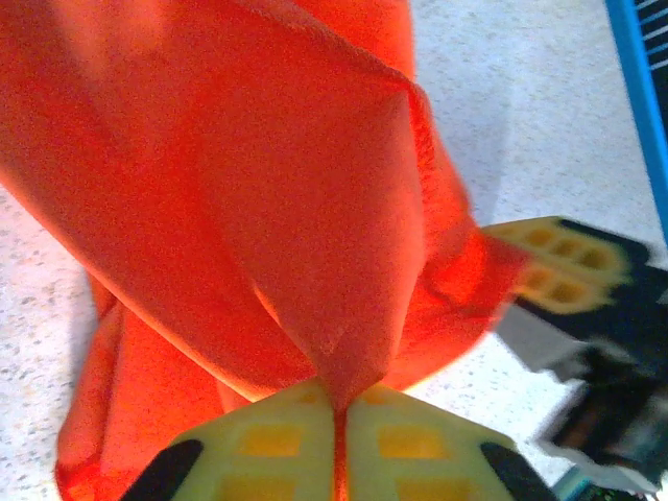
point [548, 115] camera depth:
40.2 centimetres
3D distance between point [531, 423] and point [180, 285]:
35.1 centimetres
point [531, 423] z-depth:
38.0 centimetres
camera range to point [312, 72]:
22.7 centimetres
